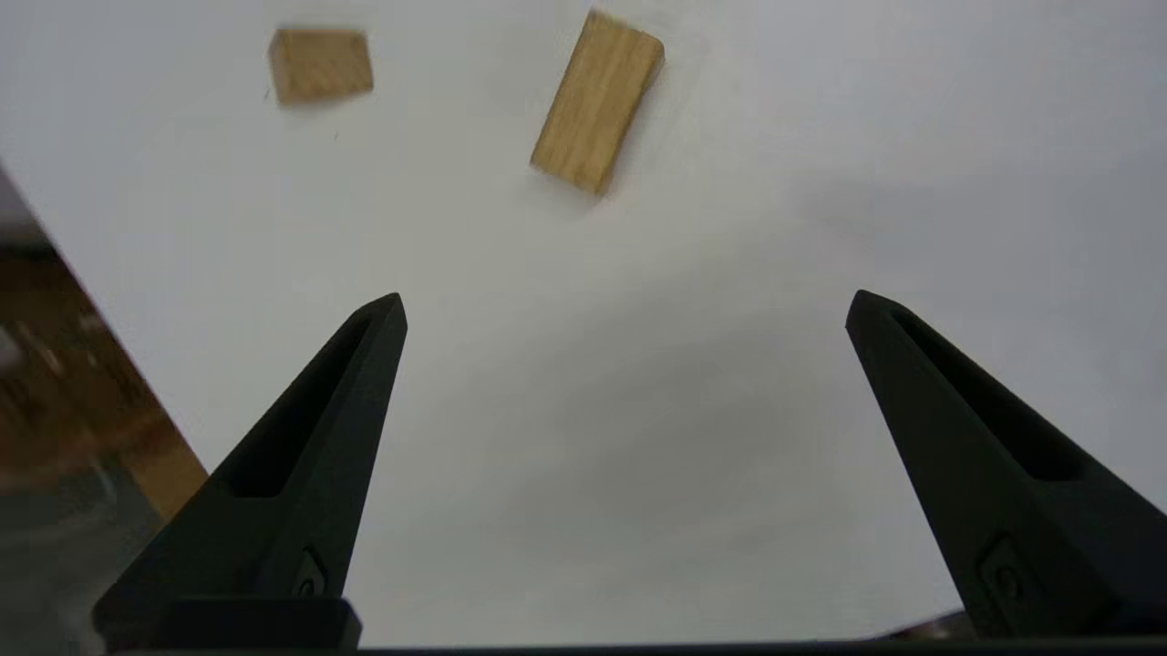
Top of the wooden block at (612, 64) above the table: 3.0cm
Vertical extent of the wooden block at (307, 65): 2.1cm
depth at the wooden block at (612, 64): 21.2cm
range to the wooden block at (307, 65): 24.2cm
